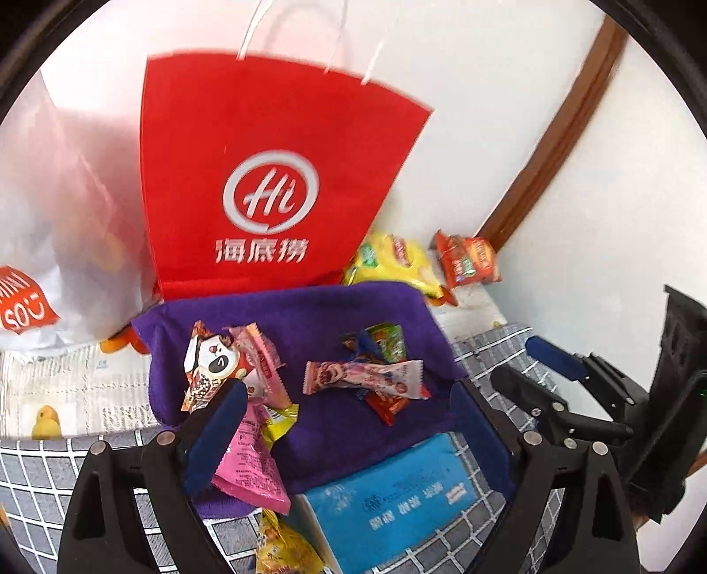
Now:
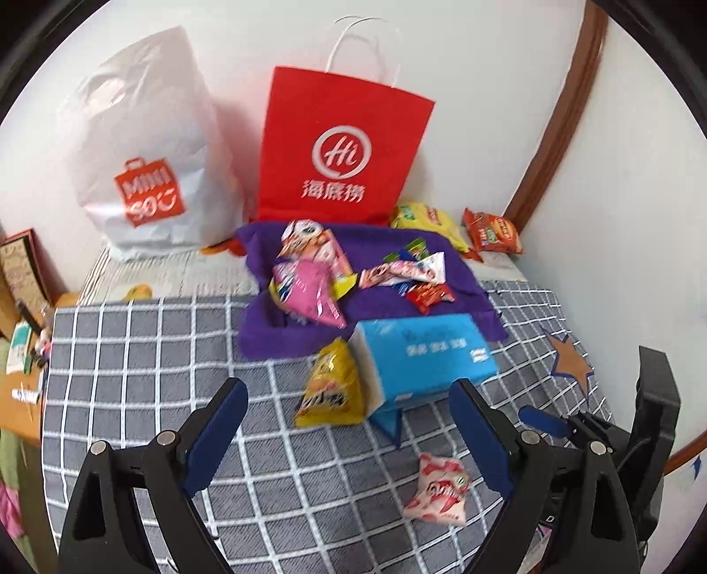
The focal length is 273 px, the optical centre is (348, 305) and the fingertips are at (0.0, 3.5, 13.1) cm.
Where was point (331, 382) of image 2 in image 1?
[284, 567]
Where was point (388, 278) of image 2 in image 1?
[343, 384]
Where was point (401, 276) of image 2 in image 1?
[361, 385]
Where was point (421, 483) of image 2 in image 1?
out of view
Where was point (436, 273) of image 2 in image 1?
[409, 387]
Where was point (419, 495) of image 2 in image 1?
out of view
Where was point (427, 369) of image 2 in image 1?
[395, 537]
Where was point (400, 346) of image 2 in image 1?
[362, 520]
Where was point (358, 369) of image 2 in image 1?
[313, 546]
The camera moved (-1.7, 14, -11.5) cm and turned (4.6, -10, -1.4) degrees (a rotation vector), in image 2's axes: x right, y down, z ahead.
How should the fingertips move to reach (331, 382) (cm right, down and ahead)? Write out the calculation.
In image 1: (284, 567)
Lens distortion: too large to triangulate
Depth by eye: about 23.5 cm
Right of the camera: about -1.5 cm
Down from the camera: about 6.8 cm
Offset = (right, down, depth) - fingertips = (-1.5, 6.8, 23.5) - (0.0, 3.5, 13.1) = (-1.5, 3.3, 10.4) cm
Would the fingertips close on that exact spot? no
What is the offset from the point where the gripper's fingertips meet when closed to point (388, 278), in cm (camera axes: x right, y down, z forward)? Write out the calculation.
In image 1: (343, 384)
Lens distortion: small
Without the rotation = (343, 384) rotated by (-4.6, 10, 1.4) degrees = (389, 410)
Parallax in y = 410 - 278 = 132 px
Pixels from centre = 410 - 305 = 105 px
Depth = (focal length * move down - pixels from centre * move ahead) / parallax = (273 * 14 - 105 * (-11.5)) / 132 = (3822 - (-1207.5)) / 132 = 5029.5 / 132 = 38.1 cm
Right of the camera = (x - centre x) * depth / focal length = (388 - 348) * 38.1 / 273 = 5.6 cm
Down from the camera = (y - centre y) * depth / focal length = (278 - 305) * 38.1 / 273 = -3.8 cm
Offset = (right, down, depth) - fingertips = (5.6, -3.8, 38.1) - (0.0, 3.5, 13.1) = (5.6, -7.3, 25.0) cm
Would the fingertips close on that exact spot? no
